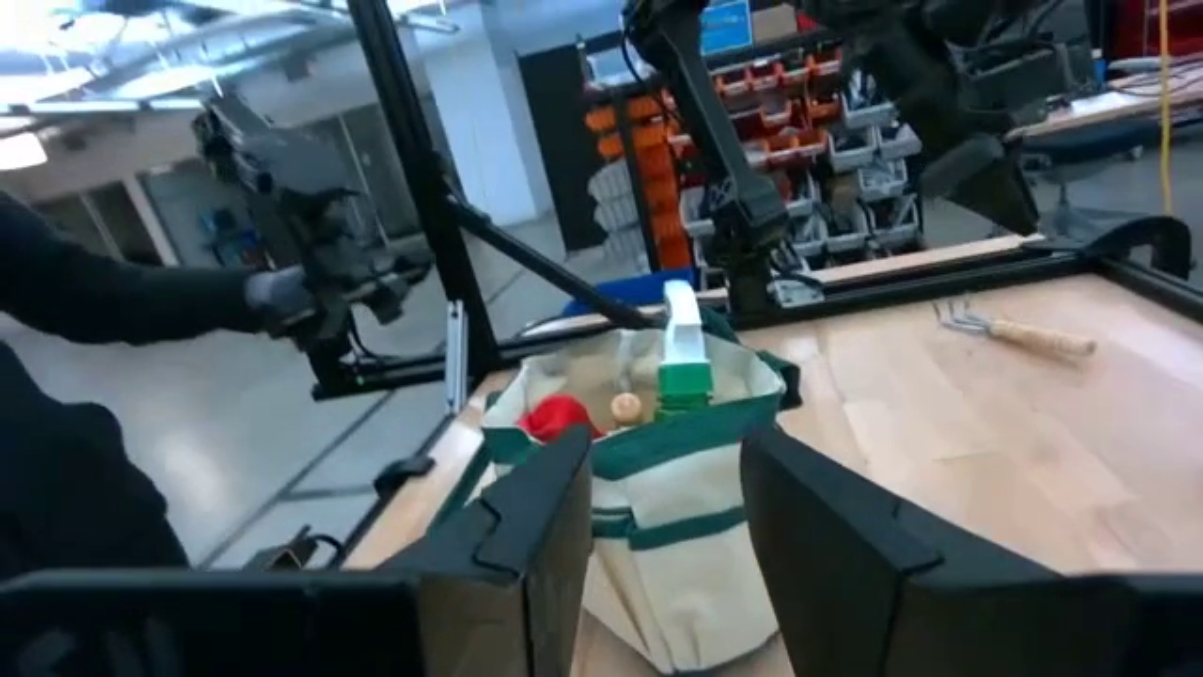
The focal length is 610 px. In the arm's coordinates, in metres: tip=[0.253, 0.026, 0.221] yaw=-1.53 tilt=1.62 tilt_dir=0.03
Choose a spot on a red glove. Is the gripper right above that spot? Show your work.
Red glove: pixel (536, 422)
Spot straight below the gripper: below the image
Offset right in the image ≈ -0.071 m
Offset up in the image ≈ 0.212 m
Image right, in the arm's axes = (cos(yaw), sin(yaw)) = (cos(-1.53), sin(-1.53)) = (0.041, -0.999)
Image up, in the arm's axes = (-sin(yaw), cos(yaw)) = (0.999, 0.041)
Move = offset right * image right + offset up * image up = -0.071 * (0.041, -0.999) + 0.212 * (0.999, 0.041) = (0.209, 0.080) m
New position = tip + move = (0.253, 0.026) + (0.209, 0.080) = (0.462, 0.106) m
Length of the move = sqrt(0.209^2 + 0.080^2) = 0.224 m
Lined up (within 0.02 m)? 0.224 >= 0.02, so no
